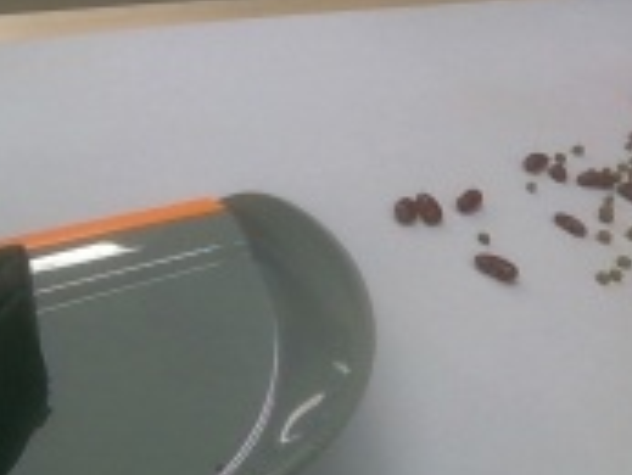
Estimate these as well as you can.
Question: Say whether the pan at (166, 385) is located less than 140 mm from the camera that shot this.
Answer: no

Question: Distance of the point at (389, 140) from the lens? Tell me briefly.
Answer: Roughly 369 mm from the viewpoint.

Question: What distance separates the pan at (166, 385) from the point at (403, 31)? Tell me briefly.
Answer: Best guess: 354 mm.

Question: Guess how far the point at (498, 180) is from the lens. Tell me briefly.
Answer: About 349 mm.

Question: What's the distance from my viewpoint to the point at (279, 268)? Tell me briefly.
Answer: 255 mm from the camera.

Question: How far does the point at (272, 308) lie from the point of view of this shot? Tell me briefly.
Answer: It's 250 mm away.

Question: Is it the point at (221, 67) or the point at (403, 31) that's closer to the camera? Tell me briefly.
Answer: The point at (221, 67) is nearer the lens.

